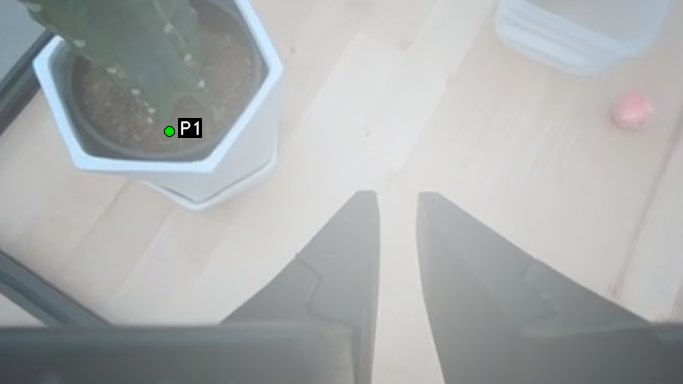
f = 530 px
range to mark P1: 310 mm.
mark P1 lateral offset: Left 119 mm.
